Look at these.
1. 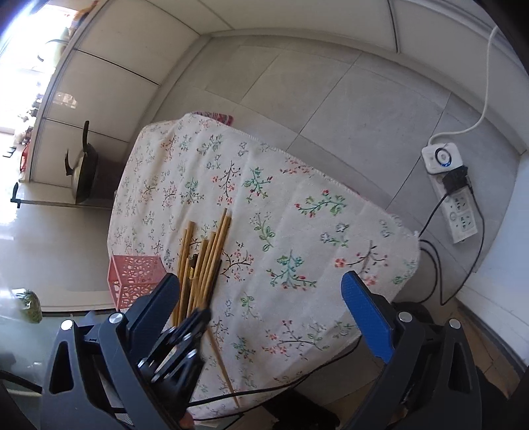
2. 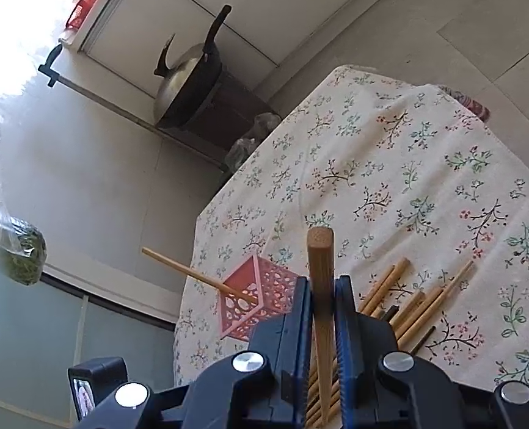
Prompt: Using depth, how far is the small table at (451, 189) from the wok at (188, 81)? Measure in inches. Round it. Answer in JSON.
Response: {"result_in": 34}

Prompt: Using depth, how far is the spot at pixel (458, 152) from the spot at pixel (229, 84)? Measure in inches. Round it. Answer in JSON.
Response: {"result_in": 36}

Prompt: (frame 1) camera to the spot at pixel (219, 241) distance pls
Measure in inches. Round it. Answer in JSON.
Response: {"result_in": 10}

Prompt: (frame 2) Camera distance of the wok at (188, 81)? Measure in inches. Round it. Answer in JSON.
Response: {"result_in": 41}

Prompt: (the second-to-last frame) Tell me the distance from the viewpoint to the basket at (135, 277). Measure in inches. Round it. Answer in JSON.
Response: {"result_in": 11}

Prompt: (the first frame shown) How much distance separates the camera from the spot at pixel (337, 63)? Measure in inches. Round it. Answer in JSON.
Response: {"result_in": 18}

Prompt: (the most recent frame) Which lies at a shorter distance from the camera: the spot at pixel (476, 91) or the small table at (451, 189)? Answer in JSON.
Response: {"result": "small table at (451, 189)"}

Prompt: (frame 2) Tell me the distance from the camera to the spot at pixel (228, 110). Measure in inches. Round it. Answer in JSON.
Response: {"result_in": 46}

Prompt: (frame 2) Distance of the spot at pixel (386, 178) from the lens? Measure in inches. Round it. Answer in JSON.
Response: {"result_in": 17}

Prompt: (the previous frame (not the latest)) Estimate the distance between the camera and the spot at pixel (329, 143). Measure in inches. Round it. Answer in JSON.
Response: {"result_in": 19}

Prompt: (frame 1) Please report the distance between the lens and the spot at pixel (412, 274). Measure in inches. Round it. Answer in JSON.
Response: {"result_in": 6}

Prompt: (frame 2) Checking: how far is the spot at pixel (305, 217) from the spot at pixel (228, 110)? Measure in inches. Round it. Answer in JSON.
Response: {"result_in": 29}

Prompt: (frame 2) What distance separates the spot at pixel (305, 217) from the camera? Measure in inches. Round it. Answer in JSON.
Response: {"result_in": 21}

